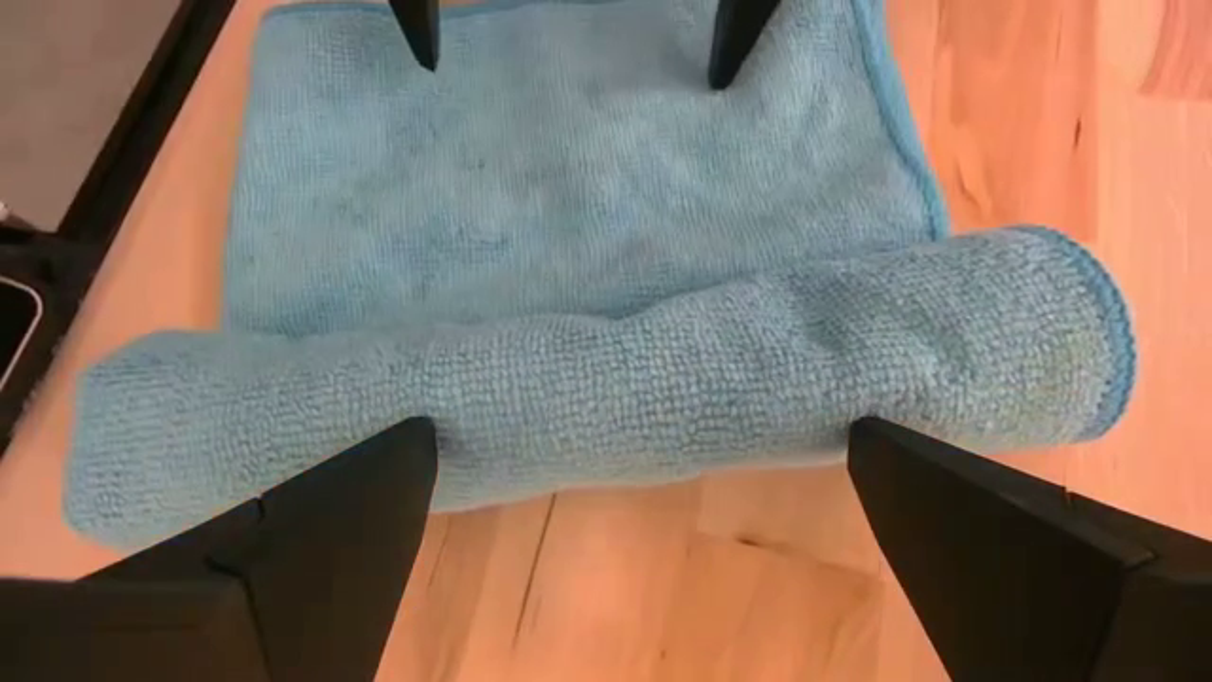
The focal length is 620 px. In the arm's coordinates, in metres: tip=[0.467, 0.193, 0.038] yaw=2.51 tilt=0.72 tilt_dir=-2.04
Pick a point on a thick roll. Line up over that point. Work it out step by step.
Thick roll: pixel (606, 387)
Spot straight below the gripper: (665, 447)
Error right in the picture ~ -0.009 m
Error up in the picture ~ 0.009 m
Picture right, in the arm's axes = (cos(yaw), sin(yaw)) = (cos(2.51), sin(2.51)) = (-0.807, 0.590)
Picture up, in the arm's axes = (-sin(yaw), cos(yaw)) = (-0.590, -0.807)
Move = error right * picture right + error up * picture up = -0.009 * (-0.807, 0.590) + 0.009 * (-0.590, -0.807) = (0.002, -0.013) m
Target = tip + move = (0.467, 0.193) + (0.002, -0.013) = (0.469, 0.180) m
Length of the move = sqrt(0.002**2 + (-0.013)**2) = 0.013 m
Lined up before moving (within 0.02 m)? 0.013 < 0.02, so yes
